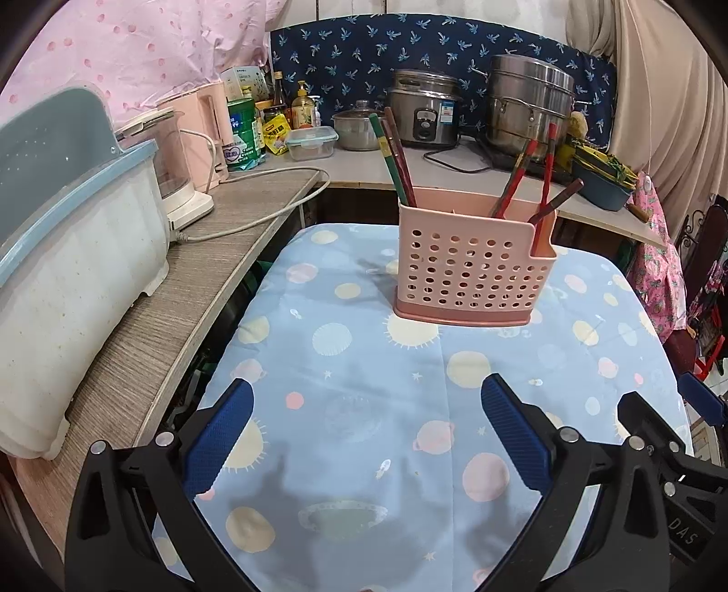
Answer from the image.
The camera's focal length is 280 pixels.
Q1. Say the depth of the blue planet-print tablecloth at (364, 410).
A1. 25.7 cm from the camera.

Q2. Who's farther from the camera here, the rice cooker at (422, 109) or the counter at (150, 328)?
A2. My answer is the rice cooker.

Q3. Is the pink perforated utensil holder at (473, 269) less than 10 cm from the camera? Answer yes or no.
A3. No

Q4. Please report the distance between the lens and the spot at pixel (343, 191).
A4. Somewhere near 70.9 cm.

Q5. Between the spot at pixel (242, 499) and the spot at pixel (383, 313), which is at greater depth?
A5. The spot at pixel (383, 313), I'd say.

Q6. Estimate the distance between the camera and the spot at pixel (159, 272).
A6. Its depth is about 29.3 cm.

